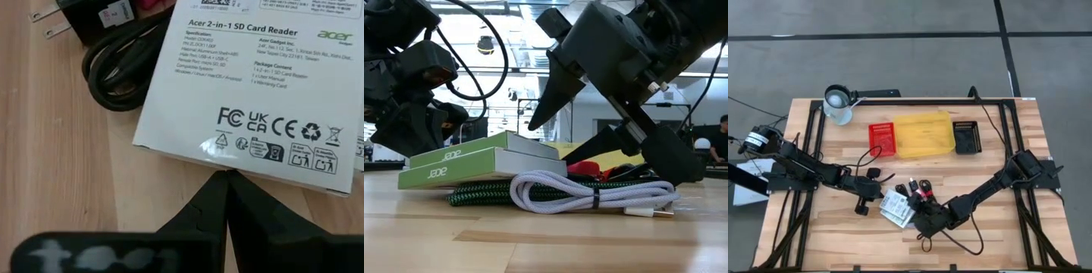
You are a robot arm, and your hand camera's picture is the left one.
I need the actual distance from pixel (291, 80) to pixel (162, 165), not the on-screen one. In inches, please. around 2.9 inches
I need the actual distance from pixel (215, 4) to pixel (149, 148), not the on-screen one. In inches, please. around 2.7 inches
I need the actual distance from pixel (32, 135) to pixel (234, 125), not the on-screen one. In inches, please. around 4.5 inches
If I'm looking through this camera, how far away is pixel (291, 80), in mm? around 99 millimeters
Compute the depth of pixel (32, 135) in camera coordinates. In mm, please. around 152 millimeters
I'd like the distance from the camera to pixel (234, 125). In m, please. around 0.101 meters
